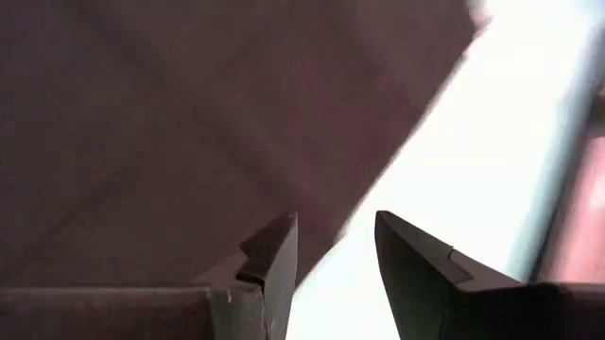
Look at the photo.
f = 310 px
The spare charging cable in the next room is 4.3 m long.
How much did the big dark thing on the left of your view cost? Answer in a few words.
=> I can't tell its price.
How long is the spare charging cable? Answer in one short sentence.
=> The spare charging cable is 4.3 m long.
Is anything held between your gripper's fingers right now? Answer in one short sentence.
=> No, I can't see anything held between my fingers.
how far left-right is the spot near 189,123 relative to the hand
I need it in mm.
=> 72 millimetres to the left
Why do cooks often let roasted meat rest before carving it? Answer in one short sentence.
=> Resting helps the meat keep more of its juices when it's cut.
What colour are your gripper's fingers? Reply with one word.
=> Black
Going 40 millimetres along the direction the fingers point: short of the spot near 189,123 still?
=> yes
